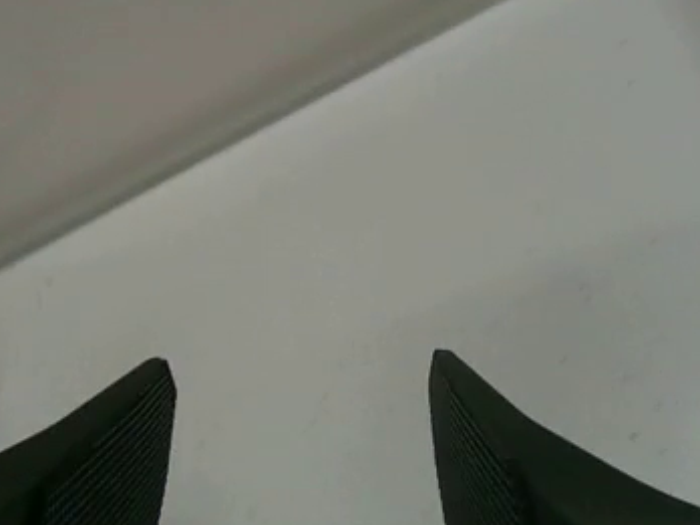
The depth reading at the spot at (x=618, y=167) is 18.2 inches.
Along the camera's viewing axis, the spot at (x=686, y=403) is 15.1 inches out.
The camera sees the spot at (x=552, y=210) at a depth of 18.6 inches.
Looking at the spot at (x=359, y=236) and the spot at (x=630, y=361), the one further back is the spot at (x=359, y=236).
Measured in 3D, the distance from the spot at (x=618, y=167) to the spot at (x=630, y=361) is 4.7 inches.
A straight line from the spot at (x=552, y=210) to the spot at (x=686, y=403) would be 5.5 inches long.
